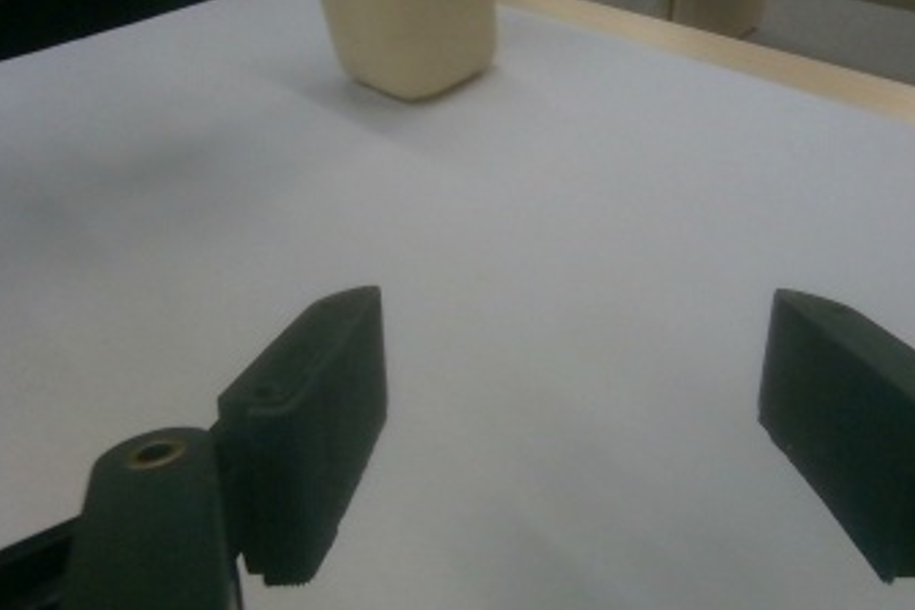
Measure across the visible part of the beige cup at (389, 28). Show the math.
Physical size ≈ 9.7 cm
Edge pixels: (330, 28), (494, 28)
Size in pixels = 494 - 330 = 164 px
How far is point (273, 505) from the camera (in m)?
0.067
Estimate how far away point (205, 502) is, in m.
0.056
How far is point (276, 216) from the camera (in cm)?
28.2
